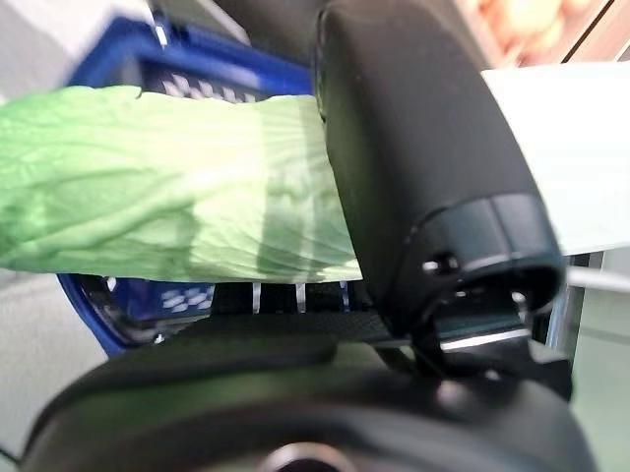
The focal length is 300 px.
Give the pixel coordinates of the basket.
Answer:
[198, 59]

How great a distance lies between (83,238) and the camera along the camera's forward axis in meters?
0.10

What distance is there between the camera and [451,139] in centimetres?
5.5

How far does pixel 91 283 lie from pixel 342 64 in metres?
0.29

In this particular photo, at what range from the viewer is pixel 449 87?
0.06 meters

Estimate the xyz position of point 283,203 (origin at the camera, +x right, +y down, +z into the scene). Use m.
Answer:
(-0.009, -0.009, 0.097)

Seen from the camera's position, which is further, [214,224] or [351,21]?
[214,224]

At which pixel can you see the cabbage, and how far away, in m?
(168, 188), 0.096 m

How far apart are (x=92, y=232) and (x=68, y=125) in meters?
0.04

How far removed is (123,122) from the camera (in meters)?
0.10

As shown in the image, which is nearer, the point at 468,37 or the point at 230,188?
the point at 230,188

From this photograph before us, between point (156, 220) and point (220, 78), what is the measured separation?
0.28 m

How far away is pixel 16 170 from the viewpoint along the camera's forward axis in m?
0.10

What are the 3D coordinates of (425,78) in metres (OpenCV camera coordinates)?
(0.024, -0.031, 0.061)

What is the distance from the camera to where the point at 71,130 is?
0.332 ft

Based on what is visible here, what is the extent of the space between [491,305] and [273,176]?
0.07 metres

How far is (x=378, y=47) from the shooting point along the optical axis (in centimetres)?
6.5

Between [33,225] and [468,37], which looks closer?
[33,225]

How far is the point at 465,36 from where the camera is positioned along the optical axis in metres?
0.35
